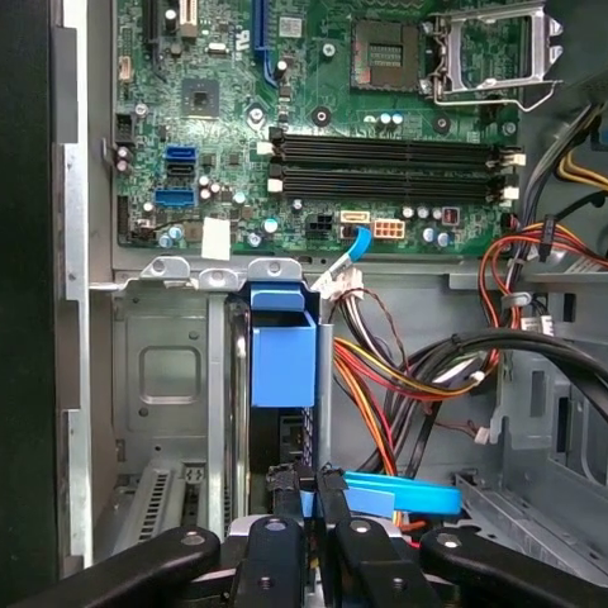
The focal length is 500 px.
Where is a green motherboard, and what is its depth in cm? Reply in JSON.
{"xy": [283, 119], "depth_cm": 29.1}
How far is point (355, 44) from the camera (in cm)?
29.4
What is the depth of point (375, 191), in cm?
29.6
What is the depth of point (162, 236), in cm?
28.3
